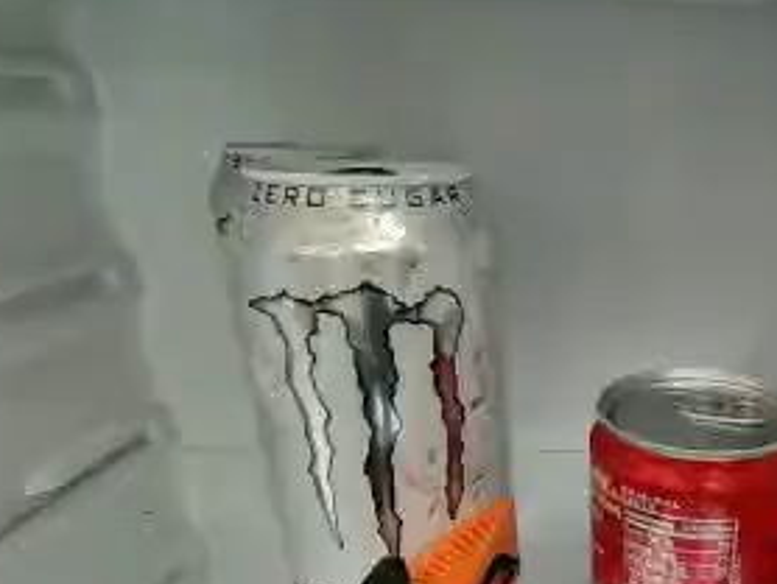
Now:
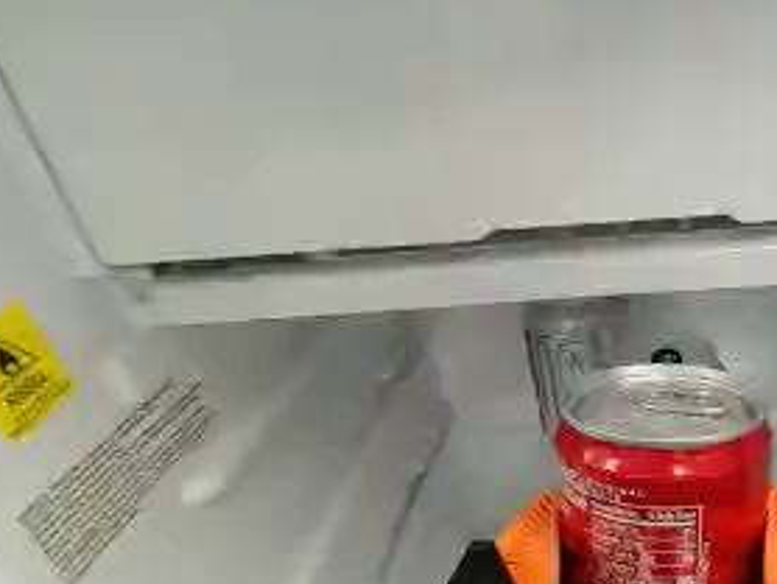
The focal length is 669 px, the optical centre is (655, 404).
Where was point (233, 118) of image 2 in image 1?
out of view
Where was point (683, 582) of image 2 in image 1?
moved
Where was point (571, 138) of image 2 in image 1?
out of view
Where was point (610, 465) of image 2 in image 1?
moved
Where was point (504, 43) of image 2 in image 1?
out of view
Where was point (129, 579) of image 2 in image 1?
out of view
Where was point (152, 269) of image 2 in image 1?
out of view
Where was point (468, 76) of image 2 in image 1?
out of view
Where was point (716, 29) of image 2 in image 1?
out of view
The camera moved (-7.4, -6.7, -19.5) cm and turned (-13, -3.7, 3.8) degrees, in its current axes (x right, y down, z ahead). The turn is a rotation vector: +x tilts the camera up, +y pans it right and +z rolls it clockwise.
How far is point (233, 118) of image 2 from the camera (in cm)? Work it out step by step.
Same point in image 1: out of view, so can't triangulate
Depth ≈ 18.6 cm
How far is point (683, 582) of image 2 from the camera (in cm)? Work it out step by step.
Same point in image 1: it moved, so can't triangulate
Depth ≈ 16.9 cm
